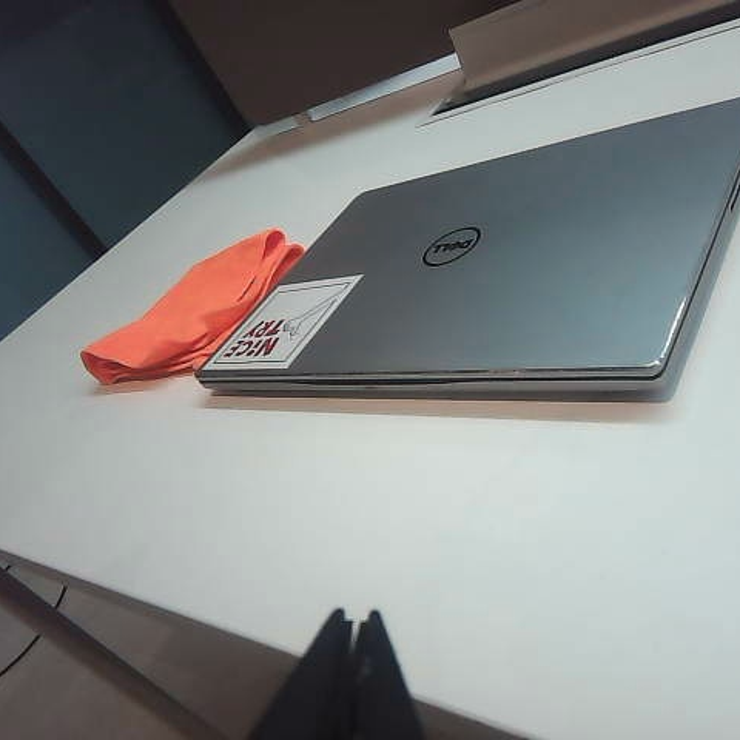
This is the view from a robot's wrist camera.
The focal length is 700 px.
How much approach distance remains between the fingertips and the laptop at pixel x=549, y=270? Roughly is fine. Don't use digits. Twenty-seven centimetres.
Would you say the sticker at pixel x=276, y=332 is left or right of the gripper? Left.
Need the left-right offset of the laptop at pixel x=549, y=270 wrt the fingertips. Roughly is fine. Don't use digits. Seven centimetres right.
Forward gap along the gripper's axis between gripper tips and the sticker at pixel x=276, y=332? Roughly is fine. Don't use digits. Thirty-four centimetres.
